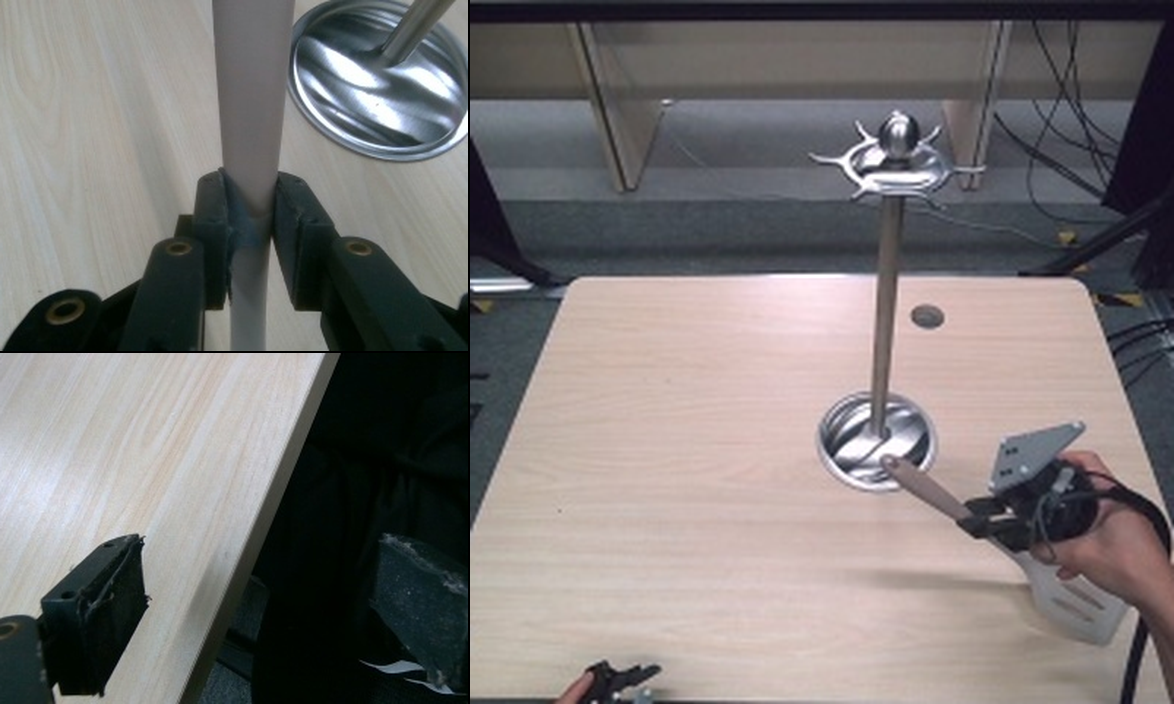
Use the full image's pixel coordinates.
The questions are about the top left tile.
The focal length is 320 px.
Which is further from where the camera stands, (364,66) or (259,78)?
(364,66)

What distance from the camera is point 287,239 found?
3.39 inches

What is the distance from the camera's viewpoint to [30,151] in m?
0.196

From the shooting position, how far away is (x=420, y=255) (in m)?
0.201

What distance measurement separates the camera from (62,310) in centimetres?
5.6

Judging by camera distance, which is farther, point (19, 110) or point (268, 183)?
point (19, 110)

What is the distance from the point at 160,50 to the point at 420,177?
0.200 m

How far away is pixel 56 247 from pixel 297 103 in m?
0.180

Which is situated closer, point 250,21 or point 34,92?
point 250,21

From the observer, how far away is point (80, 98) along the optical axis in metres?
0.210

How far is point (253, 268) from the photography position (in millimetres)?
107

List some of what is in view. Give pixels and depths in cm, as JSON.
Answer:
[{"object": "handle", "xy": [253, 88], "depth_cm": 7.3}]

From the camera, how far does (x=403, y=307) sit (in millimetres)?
55

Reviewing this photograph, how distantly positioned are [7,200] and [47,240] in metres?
0.036

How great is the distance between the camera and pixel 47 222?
0.184 metres

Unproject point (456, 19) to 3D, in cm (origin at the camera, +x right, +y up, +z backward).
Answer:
(17.8, 12.5, -26.3)

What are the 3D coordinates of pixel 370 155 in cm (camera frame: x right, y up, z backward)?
(9.1, 1.3, -21.6)

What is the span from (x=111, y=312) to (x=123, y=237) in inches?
5.19
